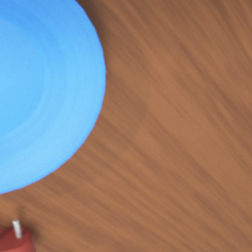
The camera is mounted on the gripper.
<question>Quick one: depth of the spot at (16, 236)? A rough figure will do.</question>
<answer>11 inches</answer>
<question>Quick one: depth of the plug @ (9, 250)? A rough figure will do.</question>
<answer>10 inches</answer>
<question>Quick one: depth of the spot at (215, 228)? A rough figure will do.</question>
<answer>14 inches</answer>
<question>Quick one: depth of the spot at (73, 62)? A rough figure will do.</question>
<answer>8 inches</answer>
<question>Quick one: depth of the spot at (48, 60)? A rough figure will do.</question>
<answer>8 inches</answer>
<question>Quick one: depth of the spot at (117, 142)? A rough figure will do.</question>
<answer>11 inches</answer>
